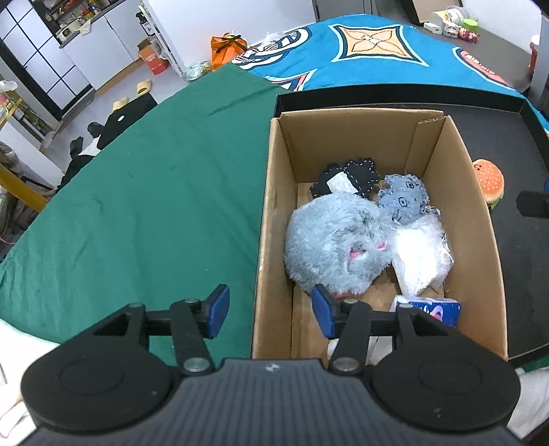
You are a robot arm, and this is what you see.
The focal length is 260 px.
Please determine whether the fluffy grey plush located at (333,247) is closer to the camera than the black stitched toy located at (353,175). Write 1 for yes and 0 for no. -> 1
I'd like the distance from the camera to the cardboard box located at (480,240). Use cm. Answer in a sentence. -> In this image, the depth of the cardboard box located at (480,240) is roughly 12.8 cm.
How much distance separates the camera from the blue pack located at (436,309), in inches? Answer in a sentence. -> The depth of the blue pack located at (436,309) is 5.5 in.
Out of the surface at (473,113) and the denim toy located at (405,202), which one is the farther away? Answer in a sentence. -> Given the surface at (473,113) and the denim toy located at (405,202), the farther one from the lens is the surface at (473,113).
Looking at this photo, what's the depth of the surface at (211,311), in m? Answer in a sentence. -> The depth of the surface at (211,311) is 0.103 m.
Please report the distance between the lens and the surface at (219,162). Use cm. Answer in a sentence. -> The distance from the camera to the surface at (219,162) is 34.2 cm.
